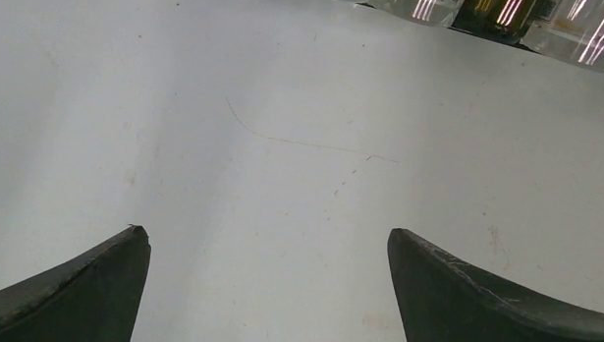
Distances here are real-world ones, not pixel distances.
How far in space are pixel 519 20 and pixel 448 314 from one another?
15.43 inches

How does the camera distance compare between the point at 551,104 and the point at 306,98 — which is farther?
the point at 551,104

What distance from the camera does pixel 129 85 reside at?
13.76 inches

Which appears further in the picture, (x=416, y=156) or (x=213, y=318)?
(x=416, y=156)

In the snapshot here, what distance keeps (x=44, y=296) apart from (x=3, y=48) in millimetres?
338

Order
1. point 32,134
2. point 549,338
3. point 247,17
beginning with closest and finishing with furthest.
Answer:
point 549,338, point 32,134, point 247,17

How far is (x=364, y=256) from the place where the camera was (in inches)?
14.41

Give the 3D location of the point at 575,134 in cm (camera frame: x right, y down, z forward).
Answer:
(28.2, -3.8, 45.8)

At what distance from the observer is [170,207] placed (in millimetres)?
334

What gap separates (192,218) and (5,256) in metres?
0.141

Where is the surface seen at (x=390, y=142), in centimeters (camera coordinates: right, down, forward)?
(8.1, -2.6, 40.0)

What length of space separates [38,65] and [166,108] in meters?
0.109

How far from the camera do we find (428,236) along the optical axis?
386mm

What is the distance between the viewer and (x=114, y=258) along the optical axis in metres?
0.113

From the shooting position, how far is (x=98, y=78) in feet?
1.130

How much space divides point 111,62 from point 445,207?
0.323m

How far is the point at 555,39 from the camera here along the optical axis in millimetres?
411

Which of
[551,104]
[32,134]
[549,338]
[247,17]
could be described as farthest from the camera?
[551,104]

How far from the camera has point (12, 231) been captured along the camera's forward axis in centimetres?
29.9

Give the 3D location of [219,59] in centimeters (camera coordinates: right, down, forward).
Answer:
(-7.5, -9.9, 37.6)

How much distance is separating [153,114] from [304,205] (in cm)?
15.0

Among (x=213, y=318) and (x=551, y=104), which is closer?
(x=213, y=318)

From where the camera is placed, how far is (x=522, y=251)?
0.408m
